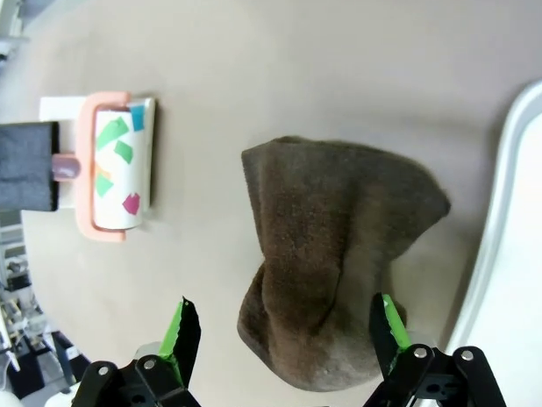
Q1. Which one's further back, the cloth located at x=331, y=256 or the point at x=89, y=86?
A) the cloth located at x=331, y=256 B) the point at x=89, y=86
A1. B

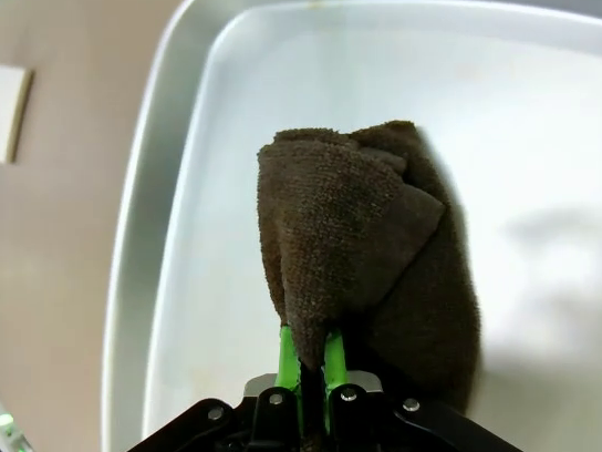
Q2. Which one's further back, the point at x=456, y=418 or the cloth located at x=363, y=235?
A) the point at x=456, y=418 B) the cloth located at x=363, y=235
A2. B

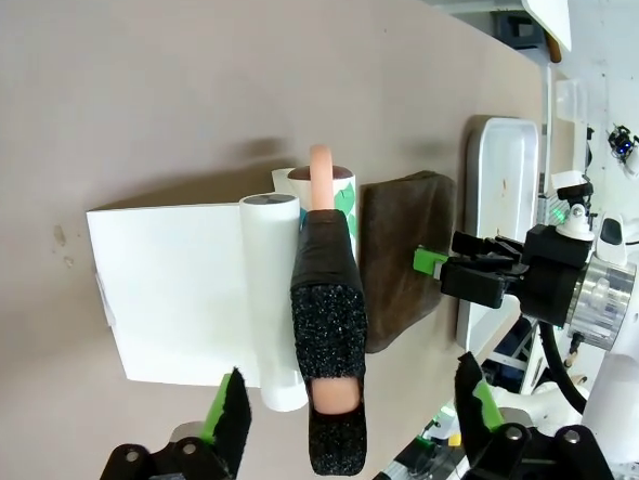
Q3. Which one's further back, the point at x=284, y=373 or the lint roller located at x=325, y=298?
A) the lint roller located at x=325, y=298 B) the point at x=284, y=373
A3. B

